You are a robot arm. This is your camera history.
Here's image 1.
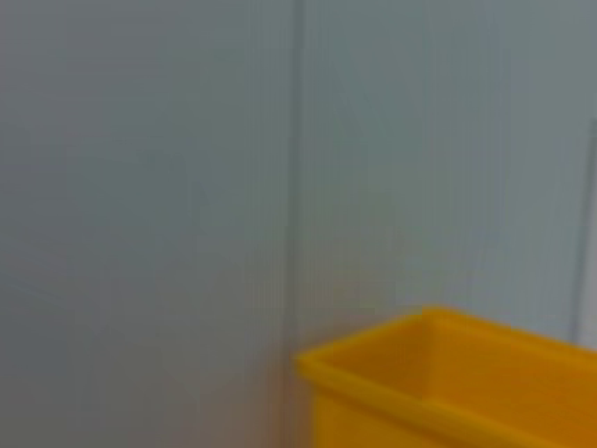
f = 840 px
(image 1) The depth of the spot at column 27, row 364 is 36.3 cm.
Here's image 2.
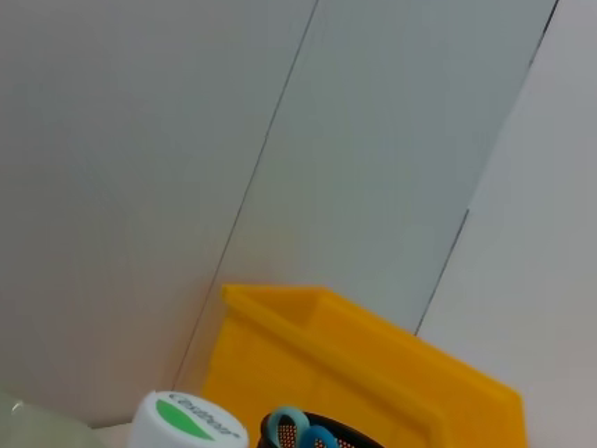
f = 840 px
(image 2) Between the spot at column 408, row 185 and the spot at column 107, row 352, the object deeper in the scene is the spot at column 408, row 185.
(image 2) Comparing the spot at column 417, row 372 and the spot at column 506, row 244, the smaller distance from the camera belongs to the spot at column 417, row 372.
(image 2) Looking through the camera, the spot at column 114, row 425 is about 61.4 cm away.
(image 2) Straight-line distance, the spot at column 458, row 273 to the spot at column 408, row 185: 18.4 cm.
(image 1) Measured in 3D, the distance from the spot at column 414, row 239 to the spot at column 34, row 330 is 29.9 cm.
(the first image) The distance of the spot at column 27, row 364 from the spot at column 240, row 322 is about 13.4 cm.
